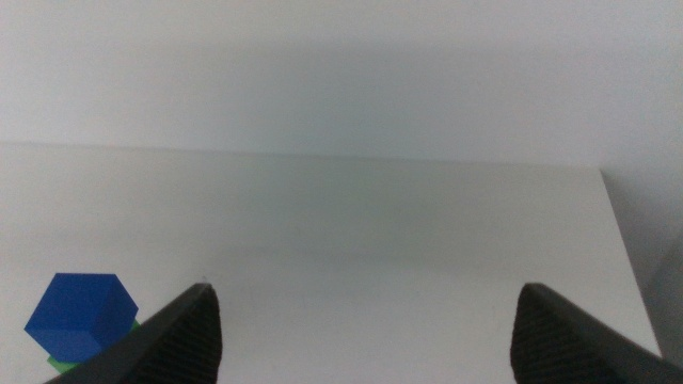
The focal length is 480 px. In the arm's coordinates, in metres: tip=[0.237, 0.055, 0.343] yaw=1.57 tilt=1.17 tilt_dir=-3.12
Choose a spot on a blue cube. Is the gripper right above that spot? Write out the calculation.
Blue cube: pixel (80, 314)
Spot straight below the gripper: below the image
Error right in the image ≈ -0.197 m
Error up in the image ≈ 0.121 m
Image right, in the arm's axes = (cos(yaw), sin(yaw)) = (cos(1.57), sin(1.57)) = (0.001, 1.000)
Image up, in the arm's axes = (-sin(yaw), cos(yaw)) = (-1.000, 0.001)
Move = error right · image right + error up · image up = -0.197 · (0.001, 1.000) + 0.121 · (-1.000, 0.001) = (-0.121, -0.197) m
New position = tip + move = (0.237, 0.055) + (-0.121, -0.197) = (0.116, -0.142) m
Length of the move = √((-0.121)² + (-0.197)²) = 0.231 m
Lined up (within 0.02 m)? 0.231 ≥ 0.02, so no
